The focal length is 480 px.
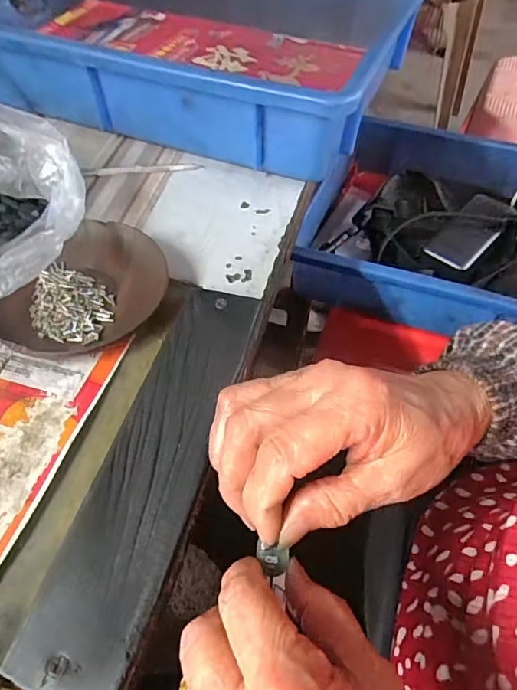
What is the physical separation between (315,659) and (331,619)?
0.036 meters

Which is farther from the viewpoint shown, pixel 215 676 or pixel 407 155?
pixel 407 155

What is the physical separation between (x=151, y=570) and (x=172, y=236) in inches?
9.56

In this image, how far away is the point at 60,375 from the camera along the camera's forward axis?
0.928 feet

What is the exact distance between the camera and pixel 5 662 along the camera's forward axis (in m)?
0.183

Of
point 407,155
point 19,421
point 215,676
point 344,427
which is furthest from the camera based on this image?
point 407,155

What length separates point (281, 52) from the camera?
1.848 feet

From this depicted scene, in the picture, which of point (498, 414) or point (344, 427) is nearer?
point (344, 427)

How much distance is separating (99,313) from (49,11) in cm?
49.3

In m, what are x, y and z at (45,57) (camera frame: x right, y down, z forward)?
(-0.175, -0.234, 0.406)

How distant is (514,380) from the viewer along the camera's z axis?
0.249 metres

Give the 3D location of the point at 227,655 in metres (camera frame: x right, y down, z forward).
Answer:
(-0.010, 0.104, 0.155)

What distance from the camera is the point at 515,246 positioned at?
1.855 feet

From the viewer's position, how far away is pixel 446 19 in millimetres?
1563

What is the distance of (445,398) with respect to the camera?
0.729 feet

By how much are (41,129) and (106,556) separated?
11.45 inches

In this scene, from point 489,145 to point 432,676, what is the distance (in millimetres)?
607

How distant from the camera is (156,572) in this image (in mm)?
208

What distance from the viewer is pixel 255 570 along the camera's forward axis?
0.601 ft

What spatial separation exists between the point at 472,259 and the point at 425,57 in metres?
1.921

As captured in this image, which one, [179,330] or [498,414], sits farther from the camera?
[179,330]

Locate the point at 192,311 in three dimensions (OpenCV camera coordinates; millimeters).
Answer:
(-43, -21, 309)

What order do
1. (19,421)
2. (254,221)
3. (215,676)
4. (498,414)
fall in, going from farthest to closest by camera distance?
1. (254,221)
2. (19,421)
3. (498,414)
4. (215,676)
